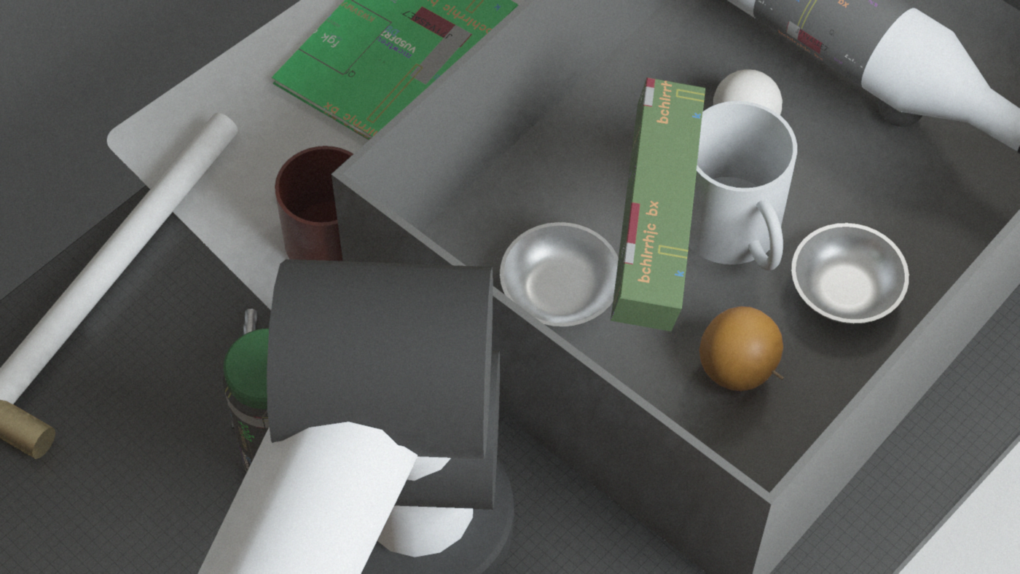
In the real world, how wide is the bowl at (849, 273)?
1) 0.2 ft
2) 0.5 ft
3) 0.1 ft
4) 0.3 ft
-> 4
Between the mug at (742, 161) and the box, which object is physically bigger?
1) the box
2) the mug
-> 1
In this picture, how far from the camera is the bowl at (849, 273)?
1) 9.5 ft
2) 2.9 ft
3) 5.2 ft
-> 3
